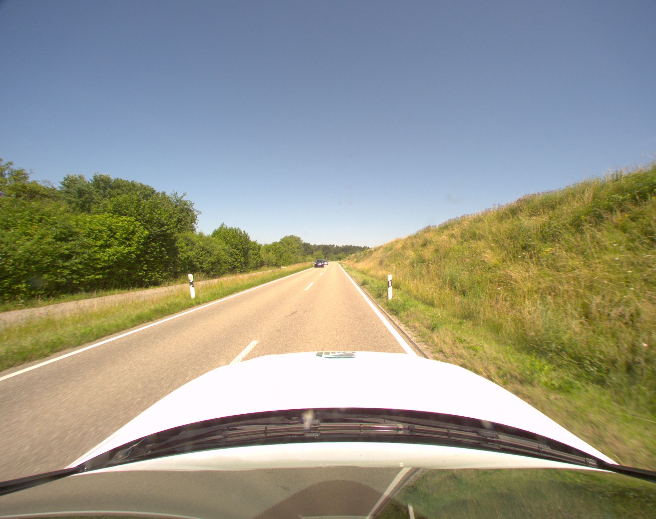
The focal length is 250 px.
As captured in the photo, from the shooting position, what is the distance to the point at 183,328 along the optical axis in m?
5.57

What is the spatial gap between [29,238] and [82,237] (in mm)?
1692

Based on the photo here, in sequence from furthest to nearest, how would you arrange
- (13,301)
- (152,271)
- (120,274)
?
1. (152,271)
2. (120,274)
3. (13,301)

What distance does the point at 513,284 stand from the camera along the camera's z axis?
23.7ft

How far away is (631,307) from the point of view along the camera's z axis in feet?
13.6

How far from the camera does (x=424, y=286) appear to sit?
10013mm

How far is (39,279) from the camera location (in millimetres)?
10768

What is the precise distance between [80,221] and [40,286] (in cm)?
425

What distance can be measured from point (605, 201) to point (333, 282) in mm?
12707

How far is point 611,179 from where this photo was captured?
8.76 meters

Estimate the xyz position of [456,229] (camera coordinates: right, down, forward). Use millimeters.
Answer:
(9044, -2038, 17946)

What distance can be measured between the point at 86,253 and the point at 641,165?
24146 mm

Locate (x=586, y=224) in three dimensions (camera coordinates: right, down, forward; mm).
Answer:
(8344, -1078, 8078)

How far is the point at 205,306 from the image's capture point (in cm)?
798

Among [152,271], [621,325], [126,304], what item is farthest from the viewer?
[152,271]

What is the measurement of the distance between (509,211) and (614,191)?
18.4 feet

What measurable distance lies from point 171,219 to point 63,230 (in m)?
6.52

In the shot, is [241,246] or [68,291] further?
[241,246]

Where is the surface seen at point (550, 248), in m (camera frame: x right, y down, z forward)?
(6.76, -0.28, 7.64)

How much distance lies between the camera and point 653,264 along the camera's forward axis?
5.06 meters

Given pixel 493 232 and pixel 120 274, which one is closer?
pixel 493 232

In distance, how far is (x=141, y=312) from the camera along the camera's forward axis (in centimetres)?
639

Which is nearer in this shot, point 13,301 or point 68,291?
point 13,301
